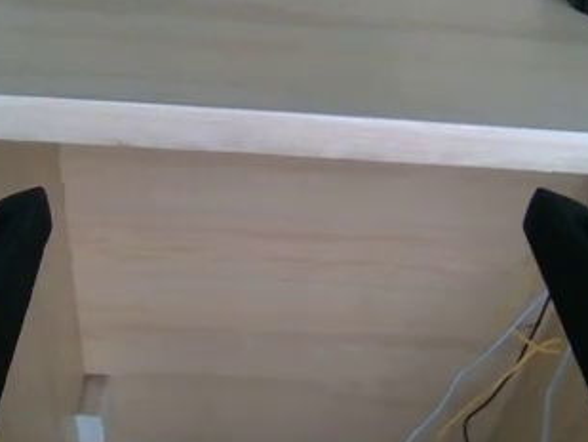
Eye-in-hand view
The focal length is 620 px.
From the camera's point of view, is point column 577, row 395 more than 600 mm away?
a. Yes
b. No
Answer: a
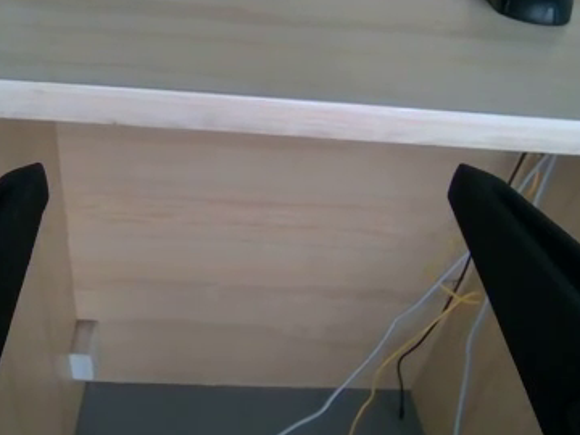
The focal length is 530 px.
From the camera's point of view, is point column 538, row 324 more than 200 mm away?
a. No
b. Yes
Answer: a
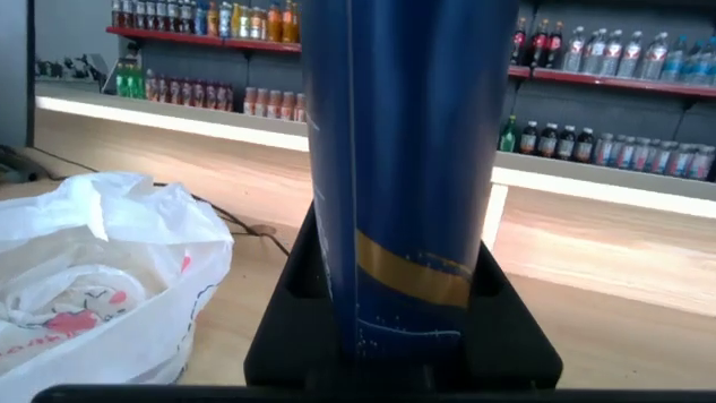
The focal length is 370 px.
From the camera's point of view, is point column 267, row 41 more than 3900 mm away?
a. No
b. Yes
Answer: a
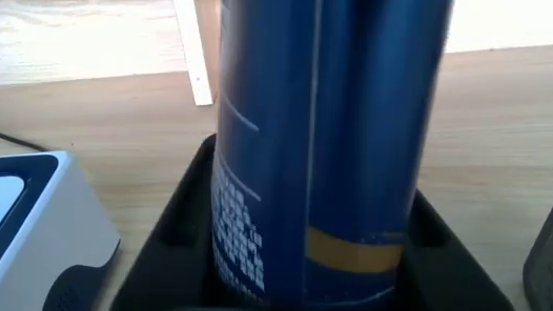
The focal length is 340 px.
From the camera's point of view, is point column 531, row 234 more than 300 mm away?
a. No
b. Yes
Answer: a
